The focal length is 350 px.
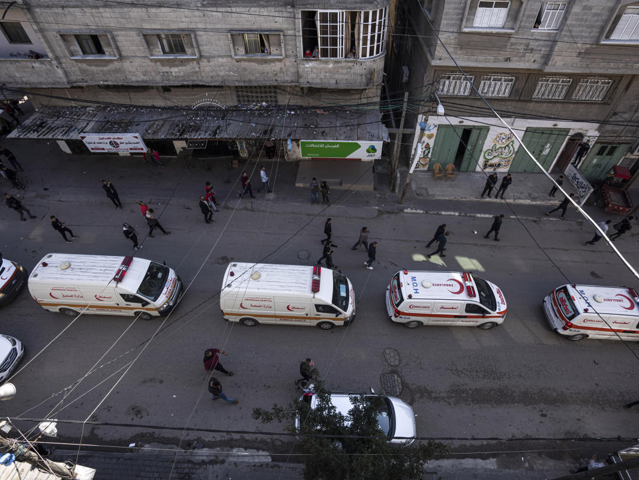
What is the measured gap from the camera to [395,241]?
50.7 feet

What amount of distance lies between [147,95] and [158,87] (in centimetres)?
83

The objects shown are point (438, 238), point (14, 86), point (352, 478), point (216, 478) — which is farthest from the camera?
point (14, 86)

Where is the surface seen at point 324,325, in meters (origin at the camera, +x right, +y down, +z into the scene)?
(0.19, 2.95, 11.91)

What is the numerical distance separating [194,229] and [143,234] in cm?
213

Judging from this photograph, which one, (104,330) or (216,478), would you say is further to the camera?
(104,330)

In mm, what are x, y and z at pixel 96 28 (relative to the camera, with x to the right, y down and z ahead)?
(-9199, -8757, 14826)

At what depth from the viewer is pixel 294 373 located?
1104 cm

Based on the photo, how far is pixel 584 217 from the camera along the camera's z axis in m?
16.4

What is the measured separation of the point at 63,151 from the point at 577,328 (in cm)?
2576

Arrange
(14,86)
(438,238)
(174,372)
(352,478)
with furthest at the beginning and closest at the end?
(14,86) → (438,238) → (174,372) → (352,478)

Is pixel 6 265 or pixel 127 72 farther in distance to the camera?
pixel 127 72

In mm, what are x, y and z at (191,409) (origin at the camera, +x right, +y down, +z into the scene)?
(-3766, 4997, 10340)

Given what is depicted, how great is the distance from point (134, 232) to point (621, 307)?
17.8 meters

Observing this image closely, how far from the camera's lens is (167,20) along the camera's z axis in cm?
1448

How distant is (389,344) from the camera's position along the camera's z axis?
38.5ft

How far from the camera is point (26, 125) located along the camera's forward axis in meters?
16.5

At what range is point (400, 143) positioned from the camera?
1620 centimetres

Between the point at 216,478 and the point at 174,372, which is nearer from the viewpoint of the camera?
the point at 216,478

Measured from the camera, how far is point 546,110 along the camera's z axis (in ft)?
54.2

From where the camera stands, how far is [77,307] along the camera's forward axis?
11.8 m

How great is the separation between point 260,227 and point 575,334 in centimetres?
1291

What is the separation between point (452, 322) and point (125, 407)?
10.6m
